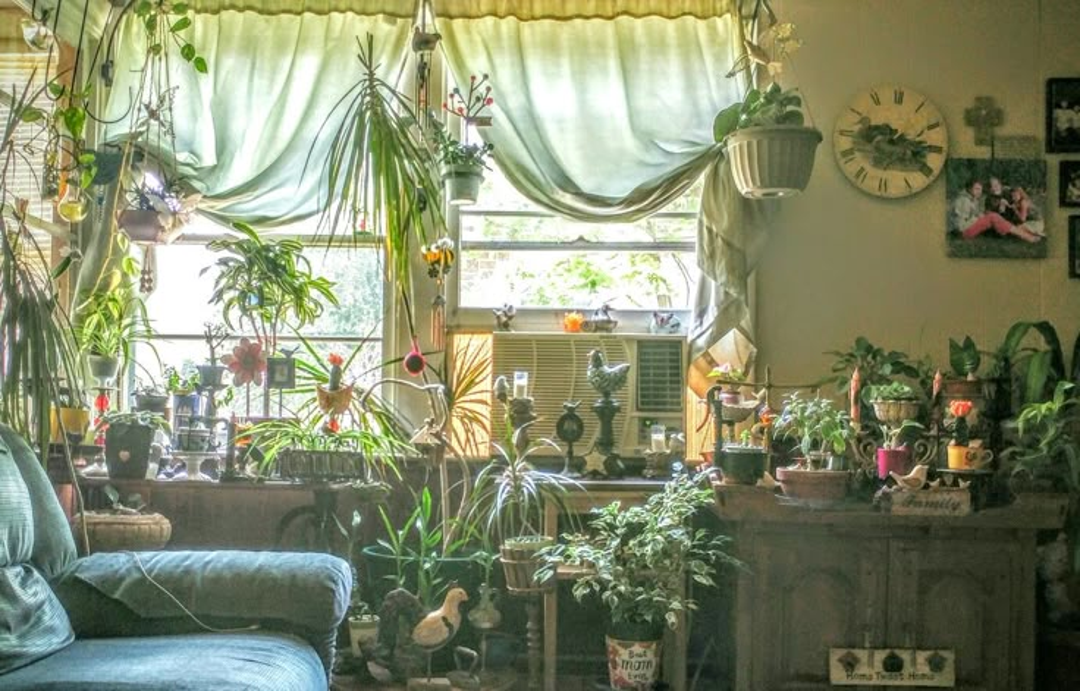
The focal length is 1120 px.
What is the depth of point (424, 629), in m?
3.482
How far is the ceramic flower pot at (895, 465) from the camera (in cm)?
346.0
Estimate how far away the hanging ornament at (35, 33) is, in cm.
308.6
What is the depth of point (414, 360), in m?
3.695
